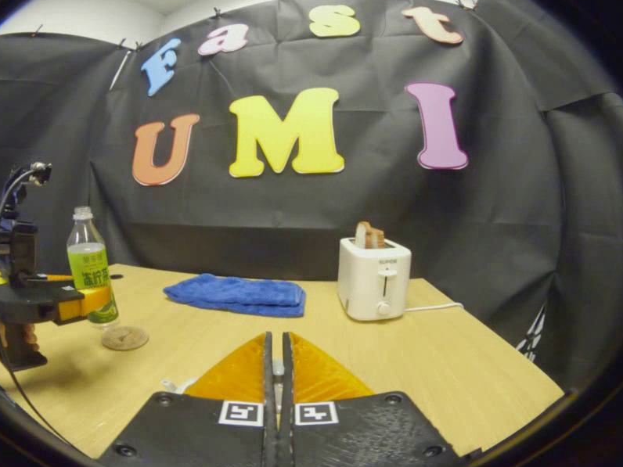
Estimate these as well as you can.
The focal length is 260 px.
Need depth of the coaster near (126, 337) from the camera. 0.321 m
What's the as-the-crow-flies distance from the coaster near (126, 337) to pixel (360, 152)? 0.755 m
From the camera's point of view, is pixel (473, 204) or pixel (154, 334) farther away? Pixel (473, 204)
In this picture, how far from the camera is pixel (349, 117)? 0.658 m
What's the depth to pixel (382, 162)? 0.651 m
How far is pixel (154, 334) to pixel (300, 238)? 0.484 m
What's the z-distance of pixel (360, 152) from the camera? 0.667 m
